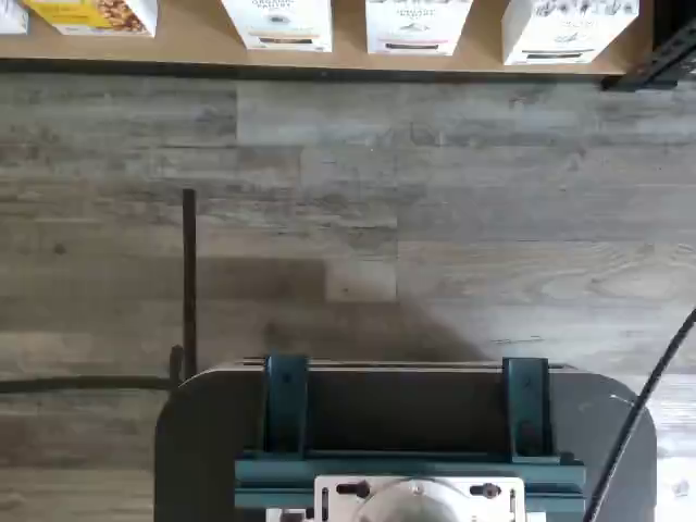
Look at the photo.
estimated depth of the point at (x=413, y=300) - 988mm
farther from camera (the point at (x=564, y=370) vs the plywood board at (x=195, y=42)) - the plywood board at (x=195, y=42)
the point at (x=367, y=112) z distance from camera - 995mm
